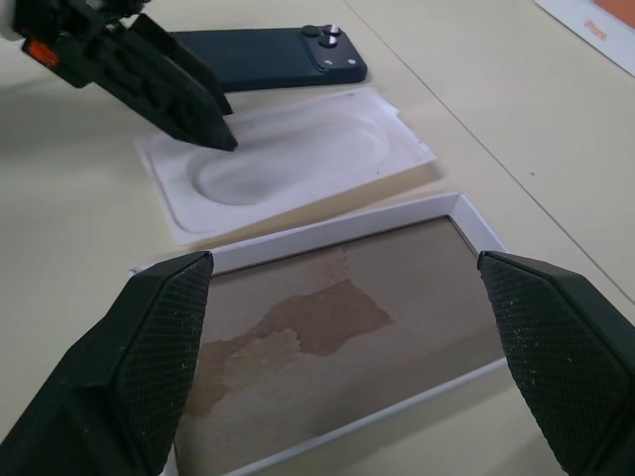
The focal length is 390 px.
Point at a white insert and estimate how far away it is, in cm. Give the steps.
Position in the image: (305, 153)
Edges: (158, 192), (405, 124)
Size in the image = √((405 - 158)² + (192 - 124)²) = 256 px
Physical size ≈ 17.2 cm
Distance from the camera = focal length × physical size / size in the image = 390 × 17.2 / 256 = 26.2 cm
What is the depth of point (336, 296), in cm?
19.8
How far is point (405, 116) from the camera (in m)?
0.292
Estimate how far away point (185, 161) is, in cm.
23.6
